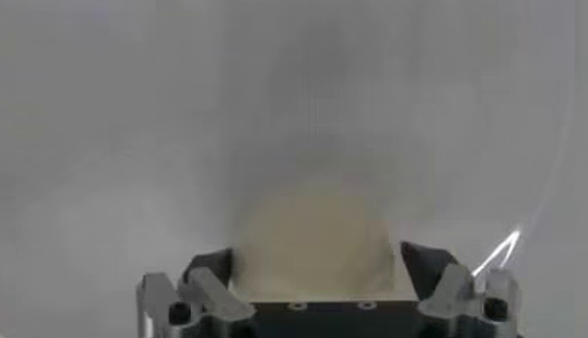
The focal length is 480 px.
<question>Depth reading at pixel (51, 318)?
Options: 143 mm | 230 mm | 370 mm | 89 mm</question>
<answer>230 mm</answer>
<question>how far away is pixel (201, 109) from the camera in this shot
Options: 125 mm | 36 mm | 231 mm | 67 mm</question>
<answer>231 mm</answer>
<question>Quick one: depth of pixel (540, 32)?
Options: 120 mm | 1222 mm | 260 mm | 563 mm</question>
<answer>260 mm</answer>
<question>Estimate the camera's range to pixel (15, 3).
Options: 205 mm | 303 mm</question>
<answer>205 mm</answer>
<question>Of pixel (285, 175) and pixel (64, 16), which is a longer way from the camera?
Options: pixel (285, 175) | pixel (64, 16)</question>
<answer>pixel (285, 175)</answer>
